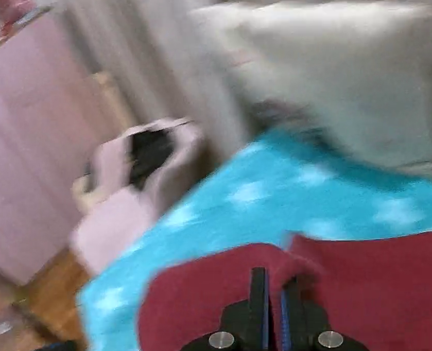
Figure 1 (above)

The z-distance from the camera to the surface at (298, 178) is 47 cm.
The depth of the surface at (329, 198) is 42 cm.
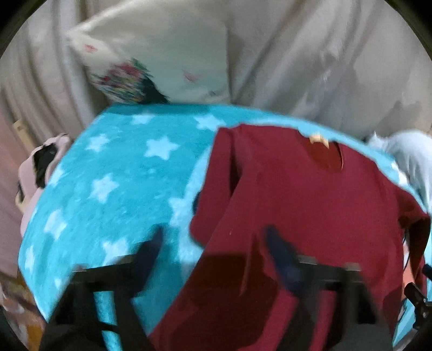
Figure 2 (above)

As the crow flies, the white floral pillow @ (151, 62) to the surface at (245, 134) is 20 cm.
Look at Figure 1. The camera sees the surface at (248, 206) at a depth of 47 cm.
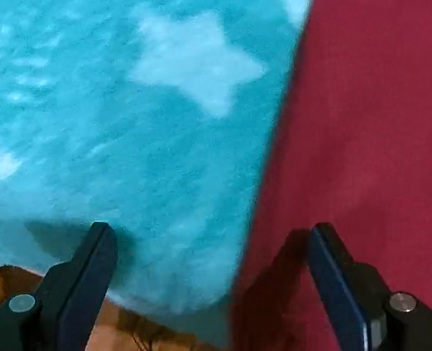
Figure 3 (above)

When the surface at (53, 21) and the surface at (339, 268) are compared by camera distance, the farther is the surface at (53, 21).
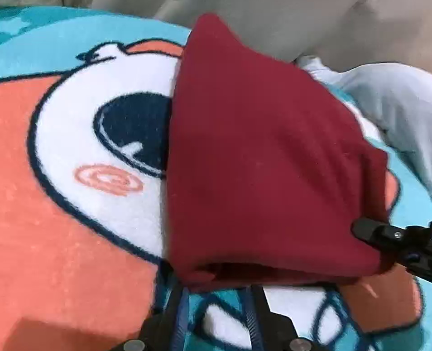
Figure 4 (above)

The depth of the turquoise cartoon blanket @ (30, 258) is 14 cm.
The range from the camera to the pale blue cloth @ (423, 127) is 36 cm.
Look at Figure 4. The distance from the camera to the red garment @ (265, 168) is 17 cm.
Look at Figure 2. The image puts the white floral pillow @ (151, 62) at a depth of 21 cm.
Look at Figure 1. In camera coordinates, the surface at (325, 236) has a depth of 38 cm.
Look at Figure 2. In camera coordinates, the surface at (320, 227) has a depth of 17 cm.
